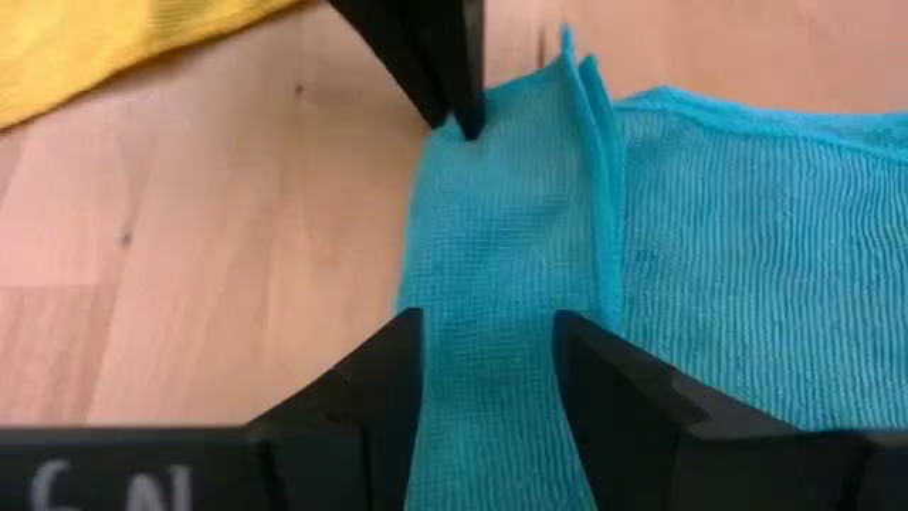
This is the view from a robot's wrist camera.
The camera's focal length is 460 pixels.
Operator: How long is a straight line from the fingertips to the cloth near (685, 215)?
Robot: 7.4cm
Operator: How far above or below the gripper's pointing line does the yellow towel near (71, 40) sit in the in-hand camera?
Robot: 7.1cm up
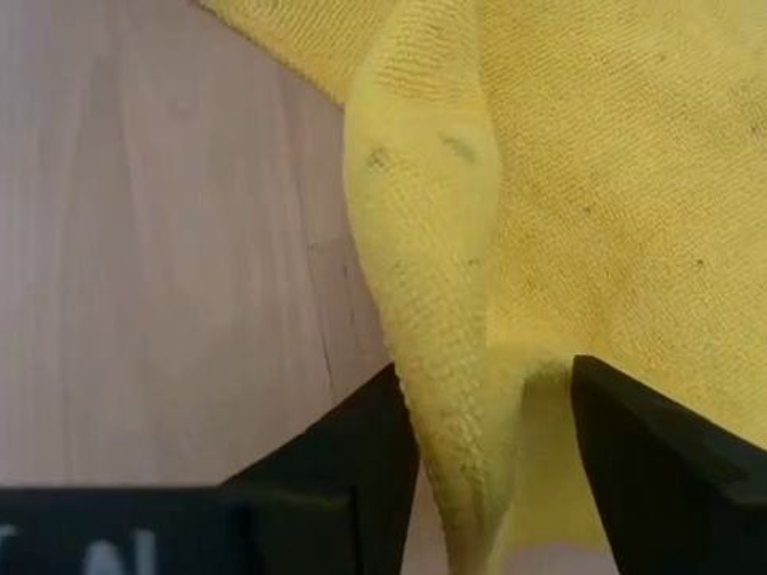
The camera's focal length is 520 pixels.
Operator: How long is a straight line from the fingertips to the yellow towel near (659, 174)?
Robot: 8.9cm
